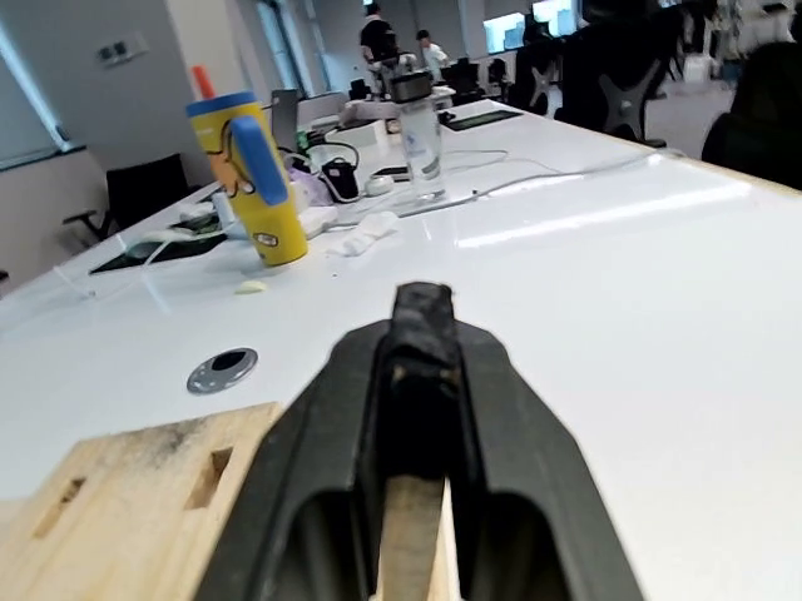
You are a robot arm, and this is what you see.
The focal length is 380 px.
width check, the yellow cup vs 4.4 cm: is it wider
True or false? true
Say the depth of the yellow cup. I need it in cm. It's roughly 41.8 cm from the lens.
